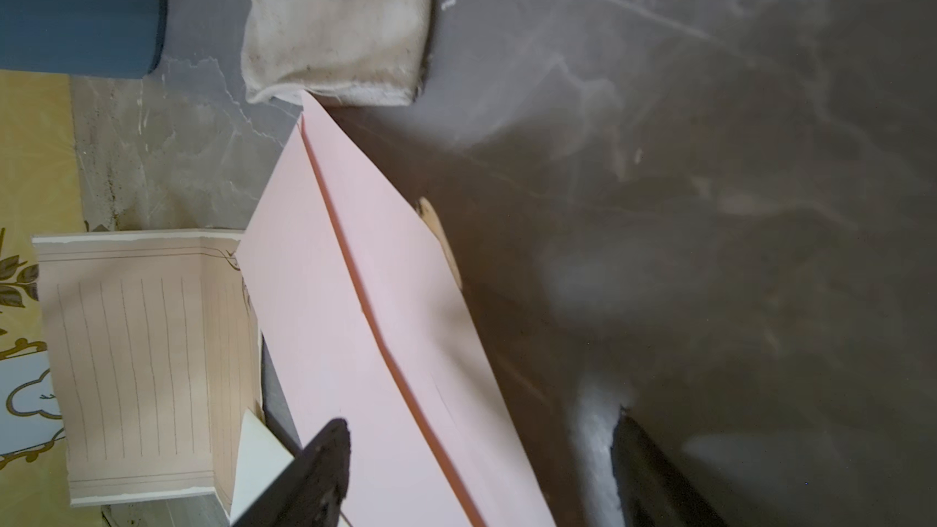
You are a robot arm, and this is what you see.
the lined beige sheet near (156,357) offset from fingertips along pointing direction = 0.137 meters
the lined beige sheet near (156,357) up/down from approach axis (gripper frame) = down: 0.111 meters
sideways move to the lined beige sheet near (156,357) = left: 0.233 meters
